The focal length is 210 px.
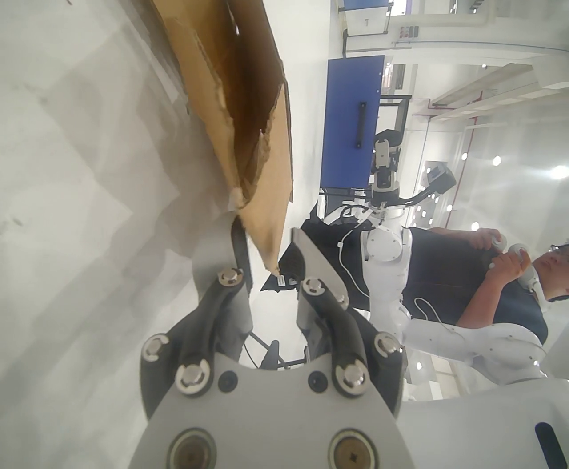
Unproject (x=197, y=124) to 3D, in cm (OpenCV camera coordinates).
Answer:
(-4.9, -6.9, 13.1)

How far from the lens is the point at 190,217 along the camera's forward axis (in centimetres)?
13.7

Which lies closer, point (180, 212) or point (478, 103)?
point (180, 212)

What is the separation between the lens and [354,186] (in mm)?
763

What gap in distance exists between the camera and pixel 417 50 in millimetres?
4308

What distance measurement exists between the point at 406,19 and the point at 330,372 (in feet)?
22.544

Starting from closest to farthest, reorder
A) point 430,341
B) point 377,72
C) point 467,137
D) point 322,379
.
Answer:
point 322,379, point 430,341, point 377,72, point 467,137

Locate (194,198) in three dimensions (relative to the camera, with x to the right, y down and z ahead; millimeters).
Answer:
(-54, -23, 138)

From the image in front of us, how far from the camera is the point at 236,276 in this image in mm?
93

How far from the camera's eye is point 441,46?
13.303 ft

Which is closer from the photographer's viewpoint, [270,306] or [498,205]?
[270,306]

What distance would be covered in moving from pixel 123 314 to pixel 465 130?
27.703 feet

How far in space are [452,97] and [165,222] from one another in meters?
8.215

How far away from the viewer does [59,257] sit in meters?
0.073

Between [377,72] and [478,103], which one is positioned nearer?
[377,72]

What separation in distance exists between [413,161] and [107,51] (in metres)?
7.950

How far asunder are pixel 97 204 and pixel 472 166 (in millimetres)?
8229

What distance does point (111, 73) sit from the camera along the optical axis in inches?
3.18

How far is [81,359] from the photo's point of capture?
0.083 m

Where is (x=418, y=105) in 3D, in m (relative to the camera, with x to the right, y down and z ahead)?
(4.099, -3.708, 5.874)

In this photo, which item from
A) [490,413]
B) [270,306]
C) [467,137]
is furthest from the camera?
[467,137]

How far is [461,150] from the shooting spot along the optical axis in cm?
593.3

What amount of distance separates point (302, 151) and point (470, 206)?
24.273 ft
